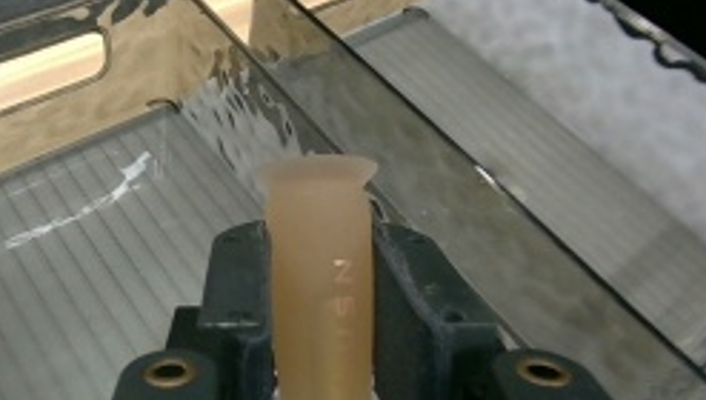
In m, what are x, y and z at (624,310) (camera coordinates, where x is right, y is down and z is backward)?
(0.091, 0.038, -0.224)

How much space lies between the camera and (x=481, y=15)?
40.2 cm

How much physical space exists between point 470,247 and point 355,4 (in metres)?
0.18

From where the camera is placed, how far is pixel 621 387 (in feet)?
0.80

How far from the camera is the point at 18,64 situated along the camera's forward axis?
10.11 inches

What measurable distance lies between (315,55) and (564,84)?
6.64 inches

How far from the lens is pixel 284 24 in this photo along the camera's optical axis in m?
0.29

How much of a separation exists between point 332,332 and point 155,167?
239mm

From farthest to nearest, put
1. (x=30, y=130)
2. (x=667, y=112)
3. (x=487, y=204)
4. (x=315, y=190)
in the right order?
(x=667, y=112) → (x=30, y=130) → (x=487, y=204) → (x=315, y=190)

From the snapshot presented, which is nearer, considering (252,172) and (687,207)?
(252,172)

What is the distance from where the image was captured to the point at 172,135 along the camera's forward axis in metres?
0.31

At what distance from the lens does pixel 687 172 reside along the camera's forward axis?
1.148ft

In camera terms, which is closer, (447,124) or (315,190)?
(315,190)

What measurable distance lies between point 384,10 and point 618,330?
0.25m

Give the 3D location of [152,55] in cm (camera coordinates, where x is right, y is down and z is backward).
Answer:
(-9.8, -7.1, -29.7)

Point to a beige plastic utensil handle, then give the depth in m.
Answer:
[321, 372], 0.084 m

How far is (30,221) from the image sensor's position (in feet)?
0.87

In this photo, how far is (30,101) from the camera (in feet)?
0.89
